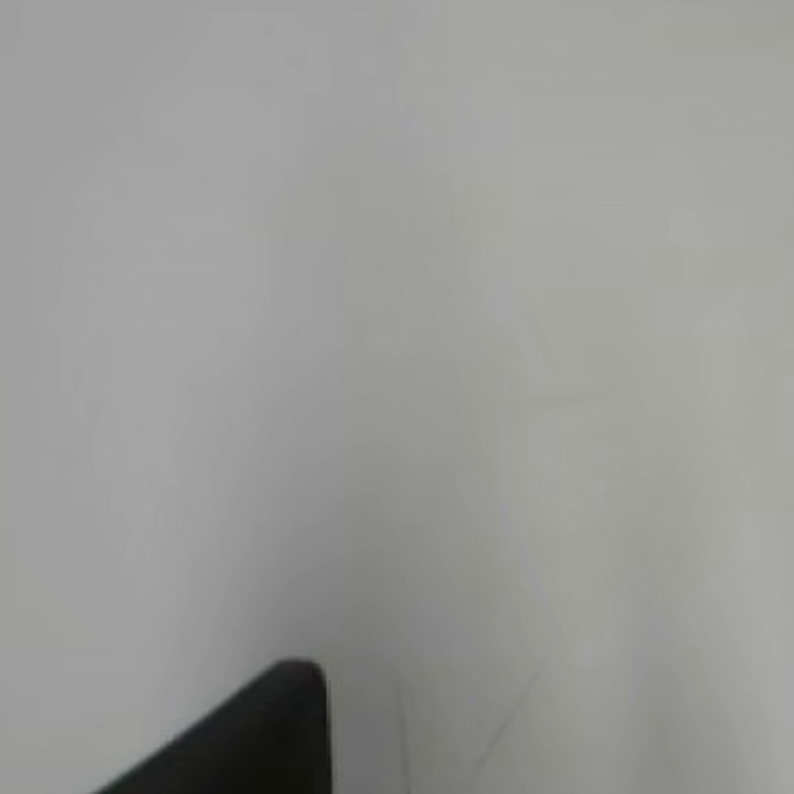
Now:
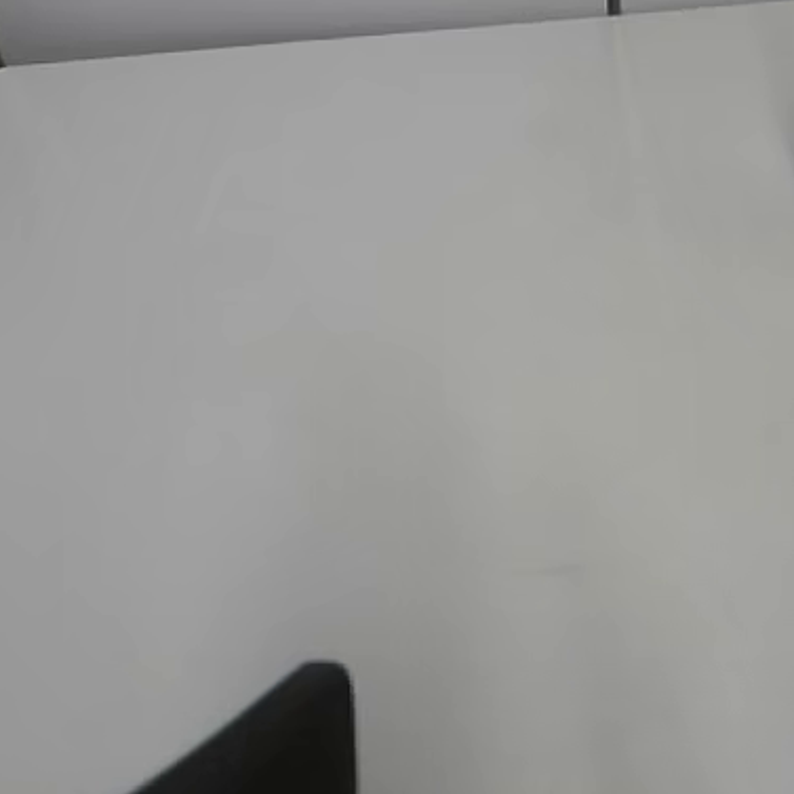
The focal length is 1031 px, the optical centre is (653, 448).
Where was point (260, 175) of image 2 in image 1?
out of view
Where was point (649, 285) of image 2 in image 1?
[654, 59]
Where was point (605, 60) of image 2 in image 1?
out of view
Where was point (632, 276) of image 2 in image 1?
[634, 48]
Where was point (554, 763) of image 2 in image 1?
[552, 617]
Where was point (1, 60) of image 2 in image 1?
out of view
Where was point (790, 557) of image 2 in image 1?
out of view
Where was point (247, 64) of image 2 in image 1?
out of view
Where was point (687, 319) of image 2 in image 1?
[697, 101]
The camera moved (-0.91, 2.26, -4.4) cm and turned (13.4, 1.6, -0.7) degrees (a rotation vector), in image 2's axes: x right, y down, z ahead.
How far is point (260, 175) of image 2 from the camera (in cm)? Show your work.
Same point in image 1: out of view, so can't triangulate
Depth: about 57.8 cm
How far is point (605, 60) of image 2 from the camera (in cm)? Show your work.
Same point in image 1: out of view, so can't triangulate
Depth: about 65.8 cm
